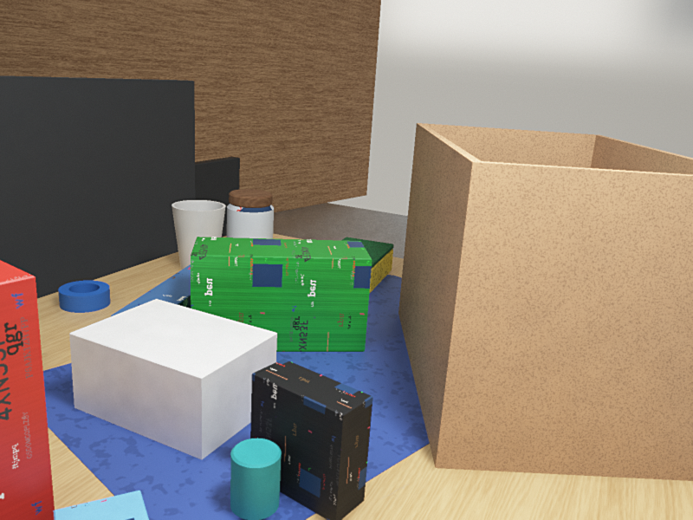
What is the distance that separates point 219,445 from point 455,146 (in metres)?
0.280

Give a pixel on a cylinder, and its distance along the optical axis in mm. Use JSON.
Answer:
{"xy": [255, 478], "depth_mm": 377}

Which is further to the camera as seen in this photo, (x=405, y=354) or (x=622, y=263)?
(x=405, y=354)

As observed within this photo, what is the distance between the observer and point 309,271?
1.959 feet

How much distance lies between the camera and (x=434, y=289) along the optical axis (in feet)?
1.638

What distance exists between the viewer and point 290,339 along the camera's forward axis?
615 millimetres

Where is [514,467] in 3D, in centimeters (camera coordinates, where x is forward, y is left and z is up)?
(45.2, -12.1, -14.9)

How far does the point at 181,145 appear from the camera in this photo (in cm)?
106.5

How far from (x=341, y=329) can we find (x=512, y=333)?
9.08 inches

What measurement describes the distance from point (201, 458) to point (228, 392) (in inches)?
1.93

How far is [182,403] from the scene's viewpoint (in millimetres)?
437

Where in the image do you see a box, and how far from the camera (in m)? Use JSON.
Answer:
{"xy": [170, 373], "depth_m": 0.436}

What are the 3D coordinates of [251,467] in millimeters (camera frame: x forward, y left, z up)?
(375, 57, -124)

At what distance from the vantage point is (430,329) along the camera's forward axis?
0.509m

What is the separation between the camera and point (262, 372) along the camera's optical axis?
40.9cm

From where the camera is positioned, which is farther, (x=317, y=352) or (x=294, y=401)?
(x=317, y=352)

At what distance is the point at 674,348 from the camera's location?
1.396 feet

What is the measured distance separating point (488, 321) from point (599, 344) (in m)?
0.078

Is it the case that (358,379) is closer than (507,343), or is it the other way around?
(507,343)
